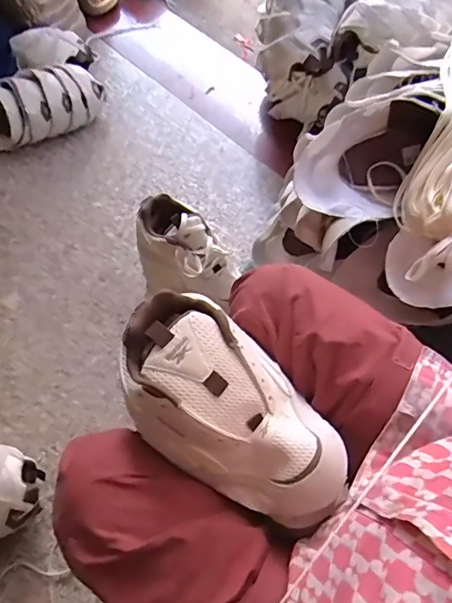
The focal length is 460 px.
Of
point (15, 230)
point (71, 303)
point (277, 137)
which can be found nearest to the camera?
point (71, 303)

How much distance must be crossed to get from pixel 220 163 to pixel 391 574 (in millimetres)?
1007

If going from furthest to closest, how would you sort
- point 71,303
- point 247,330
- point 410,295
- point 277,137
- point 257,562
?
point 277,137
point 71,303
point 410,295
point 247,330
point 257,562

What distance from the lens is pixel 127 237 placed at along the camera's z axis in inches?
40.72

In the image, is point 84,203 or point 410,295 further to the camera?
point 84,203

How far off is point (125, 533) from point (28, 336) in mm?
652

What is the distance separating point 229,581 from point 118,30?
4.864ft

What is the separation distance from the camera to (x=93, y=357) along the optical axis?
904 millimetres

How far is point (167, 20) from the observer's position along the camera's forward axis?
139.5cm

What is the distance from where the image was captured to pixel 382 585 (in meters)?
0.258

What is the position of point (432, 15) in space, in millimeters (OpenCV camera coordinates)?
(395, -547, 883)

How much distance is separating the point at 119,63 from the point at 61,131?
327 mm

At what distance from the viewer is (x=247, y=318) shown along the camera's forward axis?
19.33 inches

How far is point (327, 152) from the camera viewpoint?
26.78 inches

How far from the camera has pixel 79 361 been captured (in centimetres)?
90.1

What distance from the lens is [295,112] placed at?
109.7 centimetres

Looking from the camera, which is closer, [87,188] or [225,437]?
[225,437]

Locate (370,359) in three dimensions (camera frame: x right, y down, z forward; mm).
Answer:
(138, 55, 440)

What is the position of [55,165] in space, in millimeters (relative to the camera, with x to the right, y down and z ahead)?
(-415, -330, 1138)

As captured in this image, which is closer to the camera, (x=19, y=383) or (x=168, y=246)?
(x=168, y=246)

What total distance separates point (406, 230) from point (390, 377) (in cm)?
27.8

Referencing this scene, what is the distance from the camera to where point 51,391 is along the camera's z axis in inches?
34.73

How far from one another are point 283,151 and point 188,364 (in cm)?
92.8
